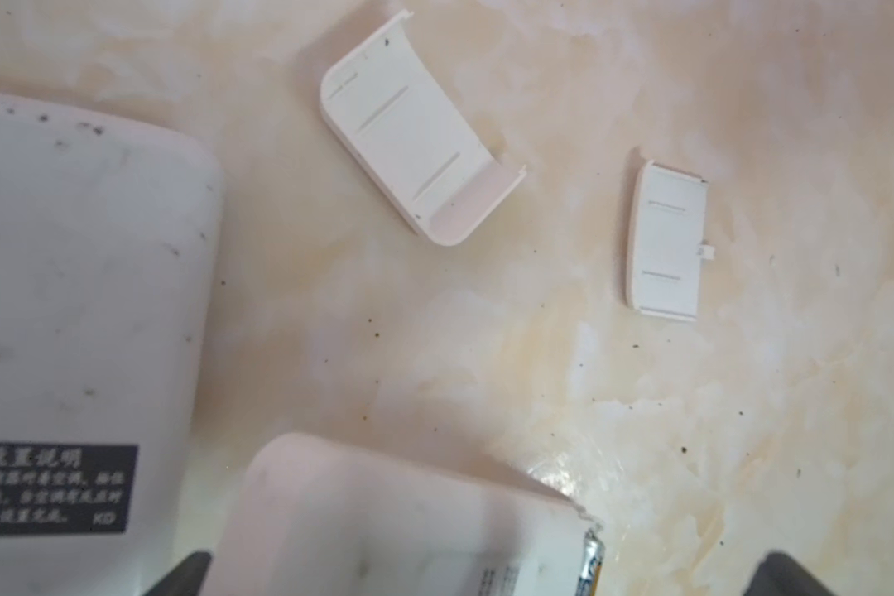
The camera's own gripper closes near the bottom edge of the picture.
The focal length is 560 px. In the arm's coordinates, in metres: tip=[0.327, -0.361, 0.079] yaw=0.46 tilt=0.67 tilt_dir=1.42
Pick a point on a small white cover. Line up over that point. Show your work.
Small white cover: at (396, 121)
Spot straight below the gripper: (463, 573)
Offset right in the image ≈ 0.004 m
Offset up in the image ≈ 0.095 m
Image right, in the arm's axes = (cos(yaw), sin(yaw)) = (cos(0.46), sin(0.46)) = (0.896, 0.444)
Image up, in the arm's axes = (-sin(yaw), cos(yaw)) = (-0.444, 0.896)
Move = offset right × image right + offset up × image up = 0.004 × (0.896, 0.444) + 0.095 × (-0.444, 0.896) = (-0.039, 0.087) m
New position = tip + move = (0.327, -0.361) + (-0.039, 0.087) = (0.288, -0.274) m
Length of the move = √((-0.039)² + 0.087²) = 0.095 m
Lined up before moving (within 0.02 m)? 0.095 ≥ 0.02, so no
